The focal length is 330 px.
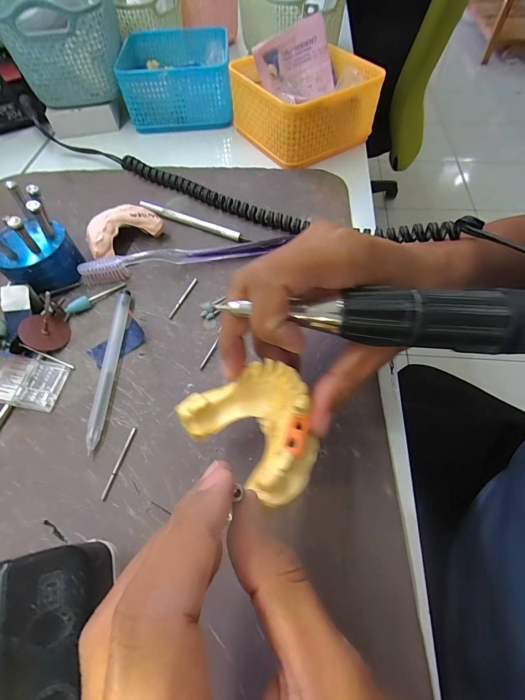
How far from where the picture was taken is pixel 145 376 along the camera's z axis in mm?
235

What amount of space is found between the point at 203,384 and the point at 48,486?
0.111 metres

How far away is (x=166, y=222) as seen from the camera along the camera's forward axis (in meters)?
0.324

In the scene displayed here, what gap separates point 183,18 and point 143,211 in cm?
43.4

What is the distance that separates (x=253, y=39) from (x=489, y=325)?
0.602m

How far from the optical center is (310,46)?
362mm

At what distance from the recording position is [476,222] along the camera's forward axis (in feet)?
0.748

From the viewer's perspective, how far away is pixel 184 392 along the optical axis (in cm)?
22.8

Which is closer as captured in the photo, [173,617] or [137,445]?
[173,617]

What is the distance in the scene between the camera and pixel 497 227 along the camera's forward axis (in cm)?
30.0

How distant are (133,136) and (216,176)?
165 mm

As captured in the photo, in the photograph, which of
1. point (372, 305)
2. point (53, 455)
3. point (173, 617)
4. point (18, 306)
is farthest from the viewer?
point (18, 306)

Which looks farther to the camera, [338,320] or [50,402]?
[50,402]

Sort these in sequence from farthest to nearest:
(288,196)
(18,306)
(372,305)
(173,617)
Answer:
(288,196)
(18,306)
(372,305)
(173,617)

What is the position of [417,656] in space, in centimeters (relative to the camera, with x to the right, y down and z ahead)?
(7.3, 14.4, 15.4)

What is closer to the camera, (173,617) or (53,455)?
(173,617)

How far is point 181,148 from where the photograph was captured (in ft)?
1.452

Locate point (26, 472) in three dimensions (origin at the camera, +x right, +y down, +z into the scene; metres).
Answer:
(-0.146, 0.076, 0.203)

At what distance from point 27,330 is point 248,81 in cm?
32.6

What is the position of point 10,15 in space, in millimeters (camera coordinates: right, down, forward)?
(-241, -320, 314)

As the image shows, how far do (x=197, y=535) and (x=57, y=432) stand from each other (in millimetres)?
172

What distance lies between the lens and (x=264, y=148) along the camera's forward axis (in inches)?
14.94

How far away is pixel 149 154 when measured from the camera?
17.75 inches
